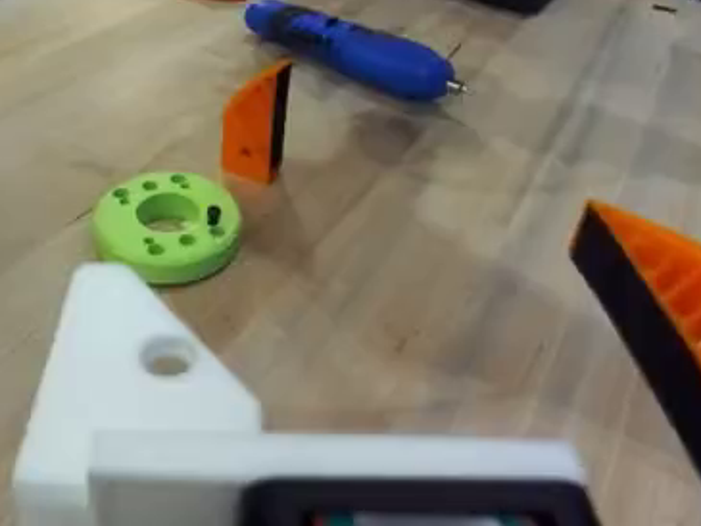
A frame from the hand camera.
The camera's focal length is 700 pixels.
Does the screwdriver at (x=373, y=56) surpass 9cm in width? no
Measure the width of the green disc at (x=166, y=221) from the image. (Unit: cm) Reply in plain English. The breadth of the green disc at (x=166, y=221) is about 8.5cm.
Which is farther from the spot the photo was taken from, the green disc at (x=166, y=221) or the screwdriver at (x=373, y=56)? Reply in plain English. Comparing the screwdriver at (x=373, y=56) and the green disc at (x=166, y=221), the more distant object is the screwdriver.
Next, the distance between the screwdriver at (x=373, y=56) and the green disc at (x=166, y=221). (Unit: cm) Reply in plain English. The Euclidean distance from the screwdriver at (x=373, y=56) to the green disc at (x=166, y=221) measures 24.7cm.
